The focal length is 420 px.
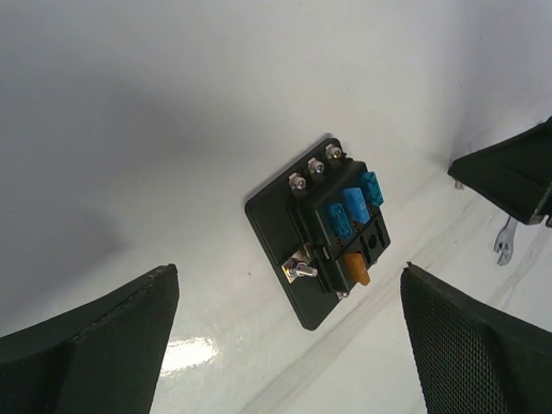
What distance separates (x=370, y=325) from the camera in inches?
10.40

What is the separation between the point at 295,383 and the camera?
0.22m

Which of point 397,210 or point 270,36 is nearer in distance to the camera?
point 270,36

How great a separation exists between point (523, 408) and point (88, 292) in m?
0.13

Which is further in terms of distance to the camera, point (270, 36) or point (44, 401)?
point (270, 36)

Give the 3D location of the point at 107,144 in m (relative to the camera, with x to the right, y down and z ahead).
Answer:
(-0.059, -0.022, 0.148)

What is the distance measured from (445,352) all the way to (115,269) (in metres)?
0.11

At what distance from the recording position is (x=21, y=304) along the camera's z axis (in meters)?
0.13

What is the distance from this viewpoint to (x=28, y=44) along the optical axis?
0.426 ft

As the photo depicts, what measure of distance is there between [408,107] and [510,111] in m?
0.18

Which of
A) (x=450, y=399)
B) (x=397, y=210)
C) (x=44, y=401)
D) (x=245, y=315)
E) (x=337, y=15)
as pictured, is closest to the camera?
(x=44, y=401)

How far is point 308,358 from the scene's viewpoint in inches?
8.99

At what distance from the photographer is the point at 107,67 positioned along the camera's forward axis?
0.15 metres

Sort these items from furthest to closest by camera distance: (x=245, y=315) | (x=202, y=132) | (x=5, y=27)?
(x=245, y=315) > (x=202, y=132) > (x=5, y=27)

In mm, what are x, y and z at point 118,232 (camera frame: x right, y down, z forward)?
(-57, 9, 153)

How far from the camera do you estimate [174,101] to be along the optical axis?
0.534 ft

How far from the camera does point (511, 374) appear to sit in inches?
2.85

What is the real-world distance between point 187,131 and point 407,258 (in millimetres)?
183

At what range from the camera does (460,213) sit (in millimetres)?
332

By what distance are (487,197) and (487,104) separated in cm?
10.6

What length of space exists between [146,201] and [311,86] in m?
0.10

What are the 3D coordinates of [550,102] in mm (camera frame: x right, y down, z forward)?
(301, -115, 449)

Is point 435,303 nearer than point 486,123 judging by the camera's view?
Yes
